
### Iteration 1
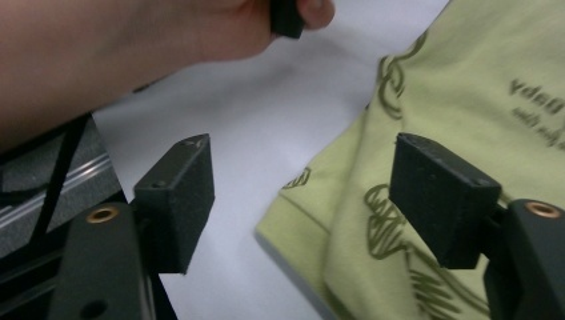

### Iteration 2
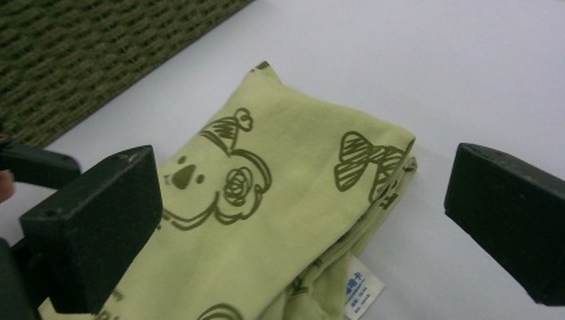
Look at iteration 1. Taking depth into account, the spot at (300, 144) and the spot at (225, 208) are 56 mm apart.
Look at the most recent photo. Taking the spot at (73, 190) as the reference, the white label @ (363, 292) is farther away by 82 mm.
